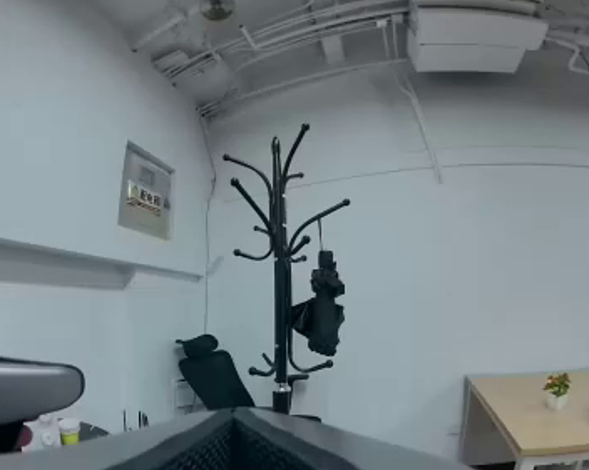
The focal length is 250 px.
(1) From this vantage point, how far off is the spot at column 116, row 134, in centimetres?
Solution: 120.6 centimetres
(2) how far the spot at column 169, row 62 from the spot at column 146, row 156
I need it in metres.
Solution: 0.816 metres
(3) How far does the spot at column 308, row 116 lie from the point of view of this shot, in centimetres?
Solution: 208.0 centimetres
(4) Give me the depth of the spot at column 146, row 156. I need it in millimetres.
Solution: 1456 millimetres
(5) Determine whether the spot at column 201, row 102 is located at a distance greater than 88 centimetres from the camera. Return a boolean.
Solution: True
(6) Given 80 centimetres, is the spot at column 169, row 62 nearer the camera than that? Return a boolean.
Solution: False
